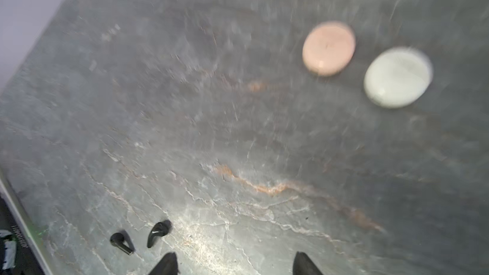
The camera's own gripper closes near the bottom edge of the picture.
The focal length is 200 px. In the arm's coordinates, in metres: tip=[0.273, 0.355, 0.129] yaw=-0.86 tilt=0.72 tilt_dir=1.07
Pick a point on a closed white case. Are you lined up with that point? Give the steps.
Closed white case: pixel (397, 76)
Where the gripper would land if it went straight down: (266, 226)
Offset right in the image ≈ 0.125 m
Offset up in the image ≈ 0.126 m
Image right, in the arm's axes = (cos(yaw), sin(yaw)) = (cos(-0.86), sin(-0.86)) = (0.652, -0.758)
Image up, in the arm's axes = (-sin(yaw), cos(yaw)) = (0.758, 0.652)
Move = offset right × image right + offset up × image up = 0.125 × (0.652, -0.758) + 0.126 × (0.758, 0.652) = (0.177, -0.013) m
New position = tip + move = (0.273, 0.355) + (0.177, -0.013) = (0.450, 0.342) m
Length of the move = √(0.177² + (-0.013)²) = 0.177 m
Lined up (within 0.02 m)? 0.177 ≥ 0.02, so no
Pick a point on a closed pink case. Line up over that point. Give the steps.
Closed pink case: pixel (328, 48)
Where the gripper would land if it went straight down: (266, 226)
Offset right in the image ≈ 0.070 m
Offset up in the image ≈ 0.163 m
Image right, in the arm's axes = (cos(yaw), sin(yaw)) = (cos(-0.86), sin(-0.86)) = (0.652, -0.758)
Image up, in the arm's axes = (-sin(yaw), cos(yaw)) = (0.758, 0.652)
Move = offset right × image right + offset up × image up = 0.070 × (0.652, -0.758) + 0.163 × (0.758, 0.652) = (0.169, 0.053) m
New position = tip + move = (0.273, 0.355) + (0.169, 0.053) = (0.442, 0.408) m
Length of the move = √(0.169² + 0.053²) = 0.177 m
Lined up to begin with (within 0.02 m)? 0.177 ≥ 0.02, so no
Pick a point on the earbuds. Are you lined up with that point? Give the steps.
Earbuds: pixel (121, 242)
Where the gripper would land if it went straight down: (266, 226)
Offset right in the image ≈ -0.175 m
Offset up in the image ≈ -0.024 m
Image right, in the arm's axes = (cos(yaw), sin(yaw)) = (cos(-0.86), sin(-0.86)) = (0.652, -0.758)
Image up, in the arm's axes = (-sin(yaw), cos(yaw)) = (0.758, 0.652)
Move = offset right × image right + offset up × image up = -0.175 × (0.652, -0.758) + (-0.024) × (0.758, 0.652) = (-0.132, 0.117) m
New position = tip + move = (0.273, 0.355) + (-0.132, 0.117) = (0.141, 0.472) m
Length of the move = √((-0.132)² + 0.117²) = 0.176 m
Lined up (within 0.02 m)? 0.176 ≥ 0.02, so no
